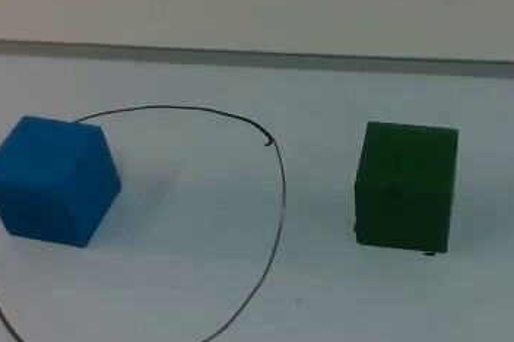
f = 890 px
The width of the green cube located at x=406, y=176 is 4.9 cm.
